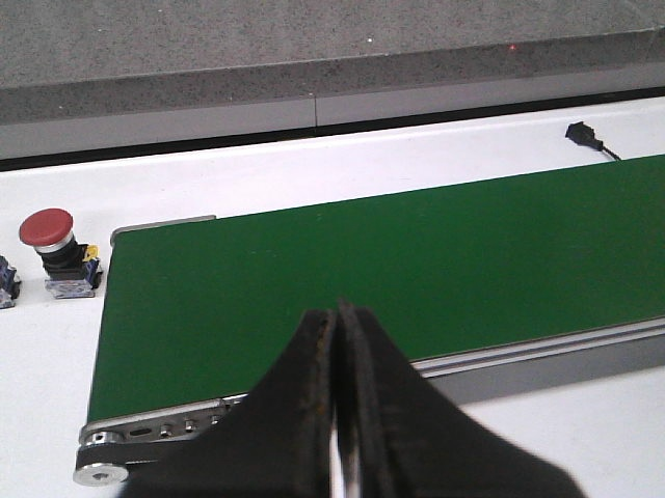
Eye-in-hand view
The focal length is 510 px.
the red-capped button how wide
Answer:
About 37mm across.
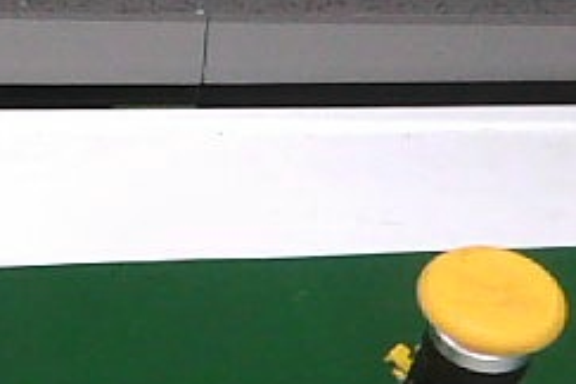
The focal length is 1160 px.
the yellow button near [489, 297] how wide
Answer:
About 37mm across.
